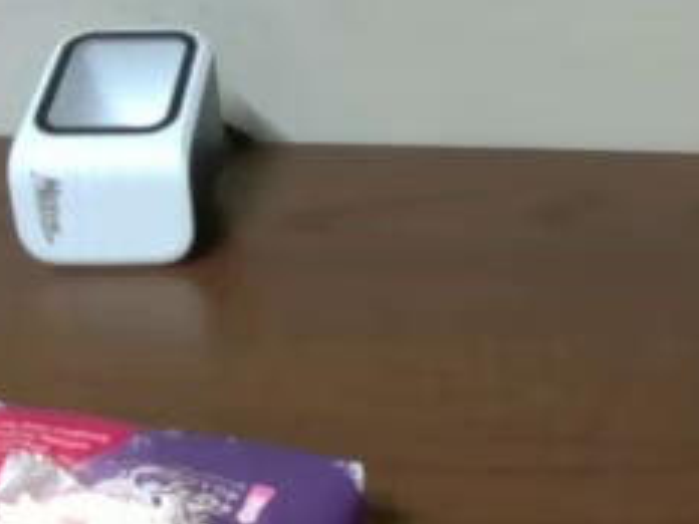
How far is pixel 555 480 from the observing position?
0.338 metres

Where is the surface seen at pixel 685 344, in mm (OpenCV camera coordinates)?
(143, 35, 400)

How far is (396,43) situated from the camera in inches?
22.53

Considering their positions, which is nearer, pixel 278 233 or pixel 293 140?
pixel 278 233

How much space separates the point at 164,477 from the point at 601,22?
1.262 ft

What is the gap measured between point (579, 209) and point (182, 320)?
0.704ft

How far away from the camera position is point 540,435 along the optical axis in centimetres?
36.0

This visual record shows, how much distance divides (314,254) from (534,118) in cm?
17.0

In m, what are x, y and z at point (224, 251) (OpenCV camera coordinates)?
(-0.061, -0.005, 0.508)

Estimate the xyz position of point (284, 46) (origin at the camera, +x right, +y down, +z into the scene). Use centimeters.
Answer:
(-3.5, -12.6, 58.8)

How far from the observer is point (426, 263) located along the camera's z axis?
0.479 m

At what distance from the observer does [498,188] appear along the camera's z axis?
1.792ft

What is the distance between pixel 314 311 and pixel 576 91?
22.3cm

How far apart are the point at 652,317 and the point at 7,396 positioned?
27.3 cm

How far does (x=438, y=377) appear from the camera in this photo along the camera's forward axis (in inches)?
15.69

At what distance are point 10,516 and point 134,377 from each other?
157mm

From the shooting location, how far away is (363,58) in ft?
1.905

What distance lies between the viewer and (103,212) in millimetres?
483

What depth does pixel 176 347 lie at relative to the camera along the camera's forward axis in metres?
0.435
